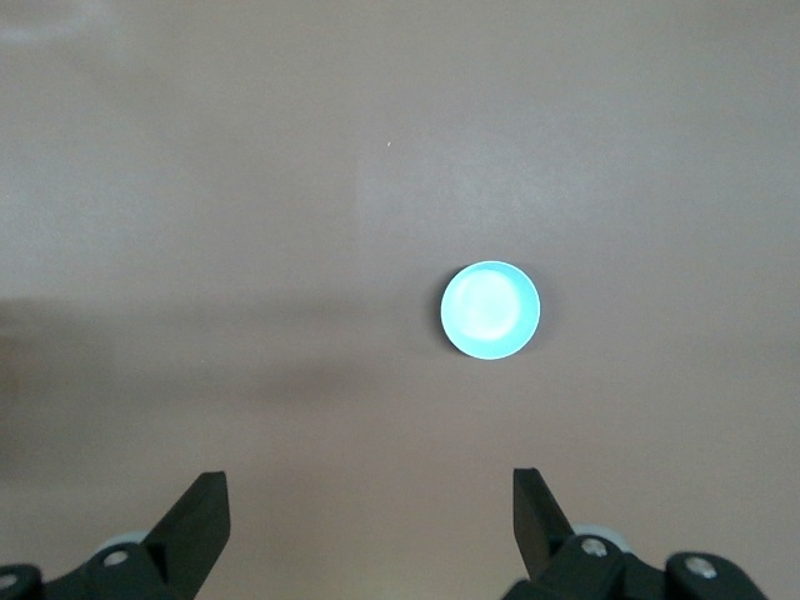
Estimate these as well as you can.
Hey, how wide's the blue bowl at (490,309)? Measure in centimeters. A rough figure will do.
Maybe 12 centimeters.
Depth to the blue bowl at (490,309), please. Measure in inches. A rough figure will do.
About 25 inches from the camera.
